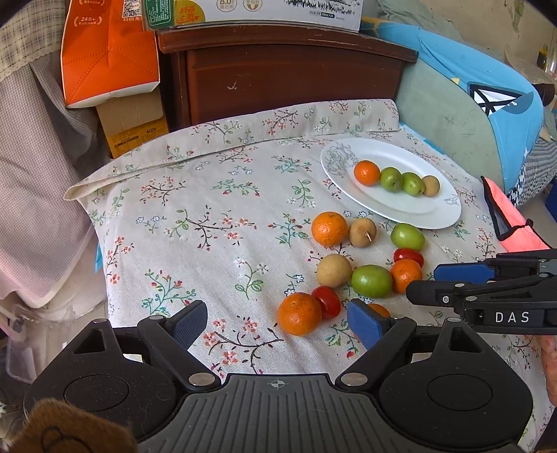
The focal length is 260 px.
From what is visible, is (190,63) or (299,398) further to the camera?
(190,63)

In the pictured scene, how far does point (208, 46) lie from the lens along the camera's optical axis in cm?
25.5

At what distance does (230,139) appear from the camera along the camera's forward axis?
0.340 meters

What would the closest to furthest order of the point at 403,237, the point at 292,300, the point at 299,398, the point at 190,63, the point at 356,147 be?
the point at 299,398 → the point at 292,300 → the point at 403,237 → the point at 190,63 → the point at 356,147

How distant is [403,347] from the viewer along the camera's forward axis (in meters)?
0.075

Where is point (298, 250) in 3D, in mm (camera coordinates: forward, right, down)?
(236, 17, 8)

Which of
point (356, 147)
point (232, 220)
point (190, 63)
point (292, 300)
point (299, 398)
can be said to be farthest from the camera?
point (356, 147)

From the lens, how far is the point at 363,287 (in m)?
0.194

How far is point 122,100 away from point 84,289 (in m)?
0.397

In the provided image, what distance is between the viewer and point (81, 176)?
1.174 ft

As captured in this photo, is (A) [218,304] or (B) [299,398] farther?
(A) [218,304]

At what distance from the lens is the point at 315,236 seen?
232 millimetres

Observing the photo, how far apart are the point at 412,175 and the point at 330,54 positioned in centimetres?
24.8

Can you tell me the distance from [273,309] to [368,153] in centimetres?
28.9

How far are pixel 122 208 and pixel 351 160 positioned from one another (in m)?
0.302

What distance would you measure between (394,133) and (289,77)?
243mm

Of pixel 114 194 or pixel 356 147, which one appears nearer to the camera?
pixel 114 194

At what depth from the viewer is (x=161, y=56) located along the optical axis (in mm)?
313

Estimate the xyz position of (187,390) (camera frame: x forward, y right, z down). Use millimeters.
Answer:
(57, -24, 39)

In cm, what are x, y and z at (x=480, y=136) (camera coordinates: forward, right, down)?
(34.6, 37.6, -19.4)

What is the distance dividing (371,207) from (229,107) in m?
0.257

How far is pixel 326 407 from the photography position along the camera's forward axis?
0.166 feet

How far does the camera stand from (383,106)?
43.6 centimetres
